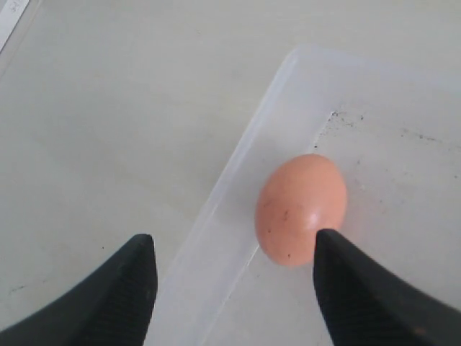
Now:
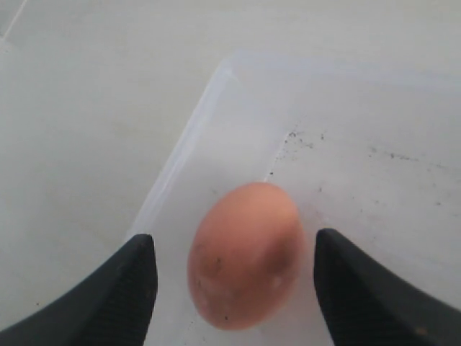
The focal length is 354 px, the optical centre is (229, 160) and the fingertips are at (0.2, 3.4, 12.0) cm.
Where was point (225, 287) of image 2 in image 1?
[290, 233]
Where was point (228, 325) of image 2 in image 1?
[289, 262]
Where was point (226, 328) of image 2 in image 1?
[286, 264]
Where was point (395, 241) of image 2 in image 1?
[418, 204]
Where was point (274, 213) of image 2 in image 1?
[328, 179]
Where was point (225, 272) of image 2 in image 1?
[290, 222]
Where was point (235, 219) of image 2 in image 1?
[297, 183]
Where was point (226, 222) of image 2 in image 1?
[290, 185]
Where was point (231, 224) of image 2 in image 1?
[294, 186]
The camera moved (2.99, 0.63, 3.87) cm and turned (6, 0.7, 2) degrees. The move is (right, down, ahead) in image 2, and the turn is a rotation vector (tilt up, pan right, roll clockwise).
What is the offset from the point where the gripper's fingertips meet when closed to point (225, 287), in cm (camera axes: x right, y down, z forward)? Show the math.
In image 1: (290, 233)
Lens distortion: small
Without the rotation = (290, 233) rotated by (-6, -0.7, -2) degrees = (290, 270)
Disparity in x = 290 - 225 = 65 px
Pixels from centre = 290 - 229 = 61 px
Depth = (focal length * move right - pixels from centre * move ahead) / disparity = (354 * 2.99 - 61 * 3.87) / 65 = (1058.46 - 236.07) / 65 = 822.39 / 65 = 12.7 cm
Right of the camera = (x - centre x) * depth / focal length = (225 - 229) * 12.7 / 354 = -0.1 cm
Down from the camera = (y - centre y) * depth / focal length = (287 - 160) * 12.7 / 354 = 4.6 cm
From the fingertips = (right, down, depth) - fingertips = (-0.1, 4.6, 12.7) - (0.2, 3.4, 12.0) = (-0.3, 1.2, 0.7) cm
Would the fingertips close on that exact spot? maybe
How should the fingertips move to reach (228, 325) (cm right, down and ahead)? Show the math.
In image 1: (289, 262)
Lens distortion: small
Without the rotation = (289, 262) rotated by (-6, -0.7, -2) degrees = (291, 301)
Disparity in x = 291 - 228 = 63 px
Pixels from centre = 291 - 229 = 62 px
Depth = (focal length * move right - pixels from centre * move ahead) / disparity = (354 * 2.99 - 62 * 3.87) / 63 = (1058.46 - 239.94) / 63 = 818.52 / 63 = 13.0 cm
Right of the camera = (x - centre x) * depth / focal length = (228 - 229) * 13.0 / 354 = 0.0 cm
Down from the camera = (y - centre y) * depth / focal length = (325 - 160) * 13.0 / 354 = 6.1 cm
From the fingertips = (right, down, depth) - fingertips = (0.0, 6.1, 13.0) - (0.2, 3.4, 12.0) = (-0.2, 2.7, 1.0) cm
Would the fingertips close on that exact spot? no
